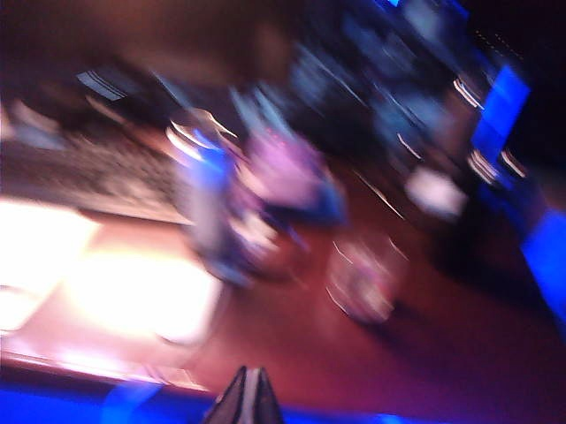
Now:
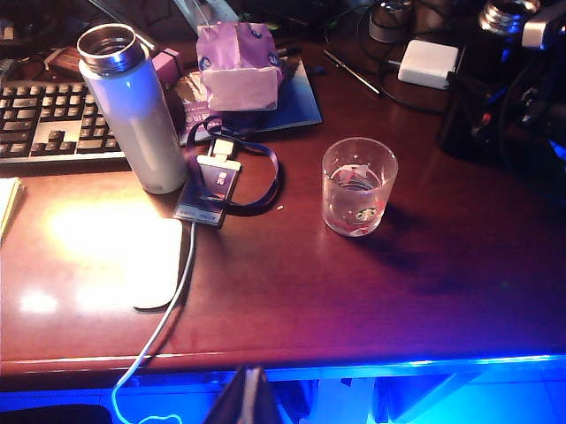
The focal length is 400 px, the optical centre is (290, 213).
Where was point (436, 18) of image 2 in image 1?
[445, 160]
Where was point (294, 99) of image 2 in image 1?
[323, 201]
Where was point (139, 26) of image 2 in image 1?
hidden
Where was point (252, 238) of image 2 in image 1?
[273, 304]
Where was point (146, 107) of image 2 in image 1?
[216, 184]
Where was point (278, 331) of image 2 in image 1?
[285, 384]
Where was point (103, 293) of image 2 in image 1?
[143, 327]
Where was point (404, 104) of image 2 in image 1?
[412, 220]
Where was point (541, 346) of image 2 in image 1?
out of view
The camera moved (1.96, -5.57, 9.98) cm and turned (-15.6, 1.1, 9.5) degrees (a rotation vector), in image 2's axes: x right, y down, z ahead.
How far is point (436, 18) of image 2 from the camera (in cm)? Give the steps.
Match in image 1: (445, 160)
Lens distortion: small
With the camera's turn undone = (445, 160) rotated by (15.6, -1.1, -9.5) degrees = (428, 16)
Parallax in x = 428 - 436 = -8 px, too small to triangulate
Depth by eye ≈ 64.4 cm
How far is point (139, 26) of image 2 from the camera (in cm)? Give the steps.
Match in image 1: hidden, so can't triangulate
Depth by eye ≈ 73.4 cm
